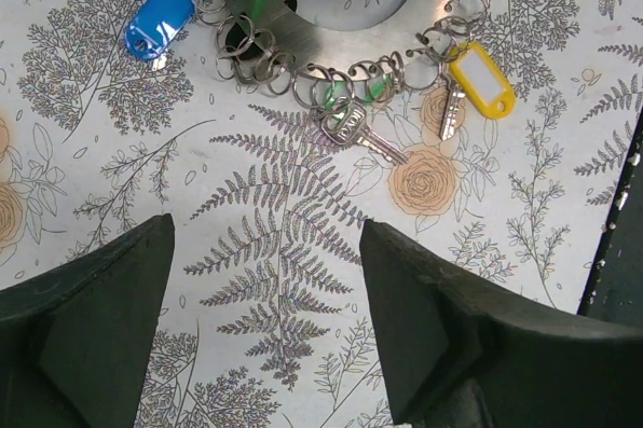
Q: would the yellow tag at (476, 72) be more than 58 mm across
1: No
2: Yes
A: 1: No
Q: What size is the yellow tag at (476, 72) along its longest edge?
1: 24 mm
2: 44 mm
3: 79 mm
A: 2: 44 mm
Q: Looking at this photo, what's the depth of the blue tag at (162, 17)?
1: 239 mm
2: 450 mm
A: 1: 239 mm
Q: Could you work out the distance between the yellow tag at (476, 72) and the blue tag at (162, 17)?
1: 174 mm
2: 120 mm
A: 1: 174 mm
